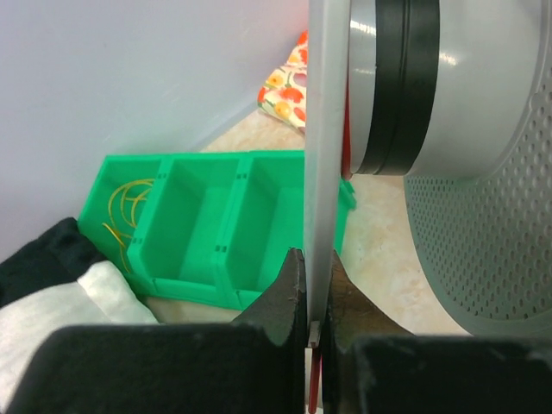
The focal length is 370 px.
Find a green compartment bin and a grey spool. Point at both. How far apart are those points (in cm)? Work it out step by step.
Green compartment bin: pixel (195, 266), depth ~ 49.4 cm
Grey spool: pixel (545, 236), depth ~ 9.8 cm
Gap in the image plane ~ 23.3 cm
Depth gap = 49.4 - 9.8 = 39.6 cm
Straight-line distance = sqrt(gap in the image plane**2 + depth gap**2) = sqrt(23.3**2 + 39.6**2) = 45.9 cm
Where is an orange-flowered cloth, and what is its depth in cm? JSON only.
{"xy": [281, 98], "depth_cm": 54.1}
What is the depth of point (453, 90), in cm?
11.0
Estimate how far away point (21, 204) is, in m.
0.55
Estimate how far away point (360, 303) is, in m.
0.09
